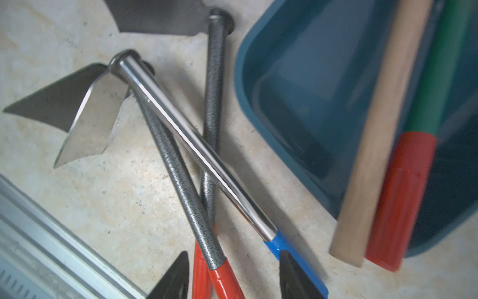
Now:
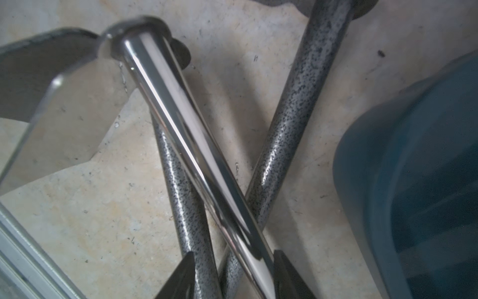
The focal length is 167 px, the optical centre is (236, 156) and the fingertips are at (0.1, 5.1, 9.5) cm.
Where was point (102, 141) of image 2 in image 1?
[109, 137]
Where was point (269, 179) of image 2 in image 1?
[212, 130]
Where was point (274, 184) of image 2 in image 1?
[215, 131]
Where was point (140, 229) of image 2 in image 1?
[143, 192]
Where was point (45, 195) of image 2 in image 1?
[73, 189]
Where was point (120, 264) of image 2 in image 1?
[133, 226]
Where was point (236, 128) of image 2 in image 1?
[191, 105]
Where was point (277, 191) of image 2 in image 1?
[218, 134]
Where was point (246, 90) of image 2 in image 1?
[191, 82]
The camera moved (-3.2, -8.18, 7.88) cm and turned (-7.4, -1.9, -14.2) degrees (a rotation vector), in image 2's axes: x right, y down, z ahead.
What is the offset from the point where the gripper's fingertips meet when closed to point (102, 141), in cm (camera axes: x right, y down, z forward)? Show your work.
In image 1: (109, 137)
Lens distortion: small
With the camera's turn undone = (109, 137) rotated by (7.4, 1.9, 14.2) degrees = (124, 85)
Shift in y = 85 - 141 = -56 px
Pixels from centre = 85 - 156 = -71 px
Depth = (focal length * move down - pixels from centre * move ahead) / shift = (167 * (-8.18) - (-71) * 7.88) / (-56) = (-1366.06 - (-559.48)) / (-56) = -806.58 / (-56) = 14.4 cm
Right of the camera = (x - centre x) * depth / focal length = (102 - 236) * 14.4 / 167 = -11.6 cm
Down from the camera = (y - centre y) * depth / focal length = (141 - 156) * 14.4 / 167 = -1.3 cm
Offset = (right, down, depth) - fingertips = (-11.6, -1.3, 14.4) - (0.1, 5.1, 9.5) = (-11.7, -6.4, 4.9) cm
Would the fingertips close on that exact spot? no
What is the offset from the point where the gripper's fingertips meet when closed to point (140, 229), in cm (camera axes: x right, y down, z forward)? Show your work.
In image 1: (143, 192)
Lens distortion: small
With the camera's turn undone = (143, 192) rotated by (7.4, 1.9, 14.2) degrees = (148, 147)
Shift in y = 147 - 229 = -82 px
Pixels from centre = 147 - 156 = -9 px
Depth = (focal length * move down - pixels from centre * move ahead) / shift = (167 * (-8.18) - (-9) * 7.88) / (-82) = (-1366.06 - (-70.92)) / (-82) = -1295.14 / (-82) = 15.8 cm
Right of the camera ≈ -9.0 cm
Down from the camera ≈ 6.5 cm
Offset = (right, down, depth) - fingertips = (-9.0, 6.5, 15.8) - (0.1, 5.1, 9.5) = (-9.1, 1.4, 6.3) cm
Would the fingertips close on that exact spot? no
